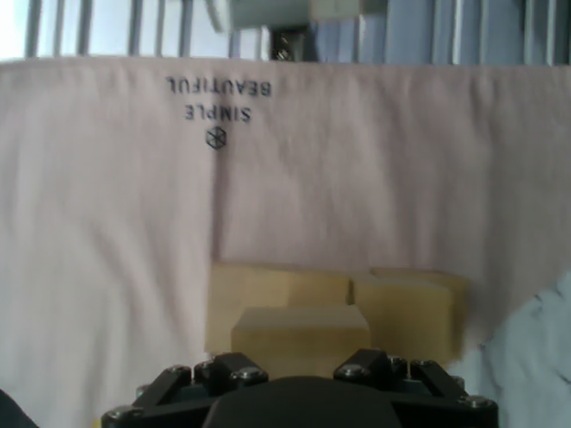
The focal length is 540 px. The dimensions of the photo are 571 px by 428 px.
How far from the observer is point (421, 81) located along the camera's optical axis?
1.429 feet

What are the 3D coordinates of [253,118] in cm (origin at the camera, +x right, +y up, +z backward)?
(-2.5, 7.7, -43.4)

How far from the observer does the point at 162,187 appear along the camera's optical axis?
432 millimetres

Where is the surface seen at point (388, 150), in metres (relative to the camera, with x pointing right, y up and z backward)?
(0.084, 0.052, -0.434)

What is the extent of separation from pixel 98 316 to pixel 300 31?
27.1cm

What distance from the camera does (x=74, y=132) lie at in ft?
1.419

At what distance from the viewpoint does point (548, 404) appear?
0.431m

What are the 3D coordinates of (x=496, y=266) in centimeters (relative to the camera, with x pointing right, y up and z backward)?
(17.2, -4.3, -43.3)

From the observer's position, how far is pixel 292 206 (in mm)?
433

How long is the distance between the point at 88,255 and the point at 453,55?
1.106 feet

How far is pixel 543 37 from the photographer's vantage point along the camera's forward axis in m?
0.443

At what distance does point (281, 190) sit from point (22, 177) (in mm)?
202

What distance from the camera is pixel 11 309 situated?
1.406 feet

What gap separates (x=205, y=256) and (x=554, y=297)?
28.6cm

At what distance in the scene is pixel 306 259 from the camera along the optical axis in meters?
0.432

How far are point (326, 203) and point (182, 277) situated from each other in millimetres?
129

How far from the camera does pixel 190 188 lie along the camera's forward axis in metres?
0.432

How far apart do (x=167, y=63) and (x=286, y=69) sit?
0.094 meters
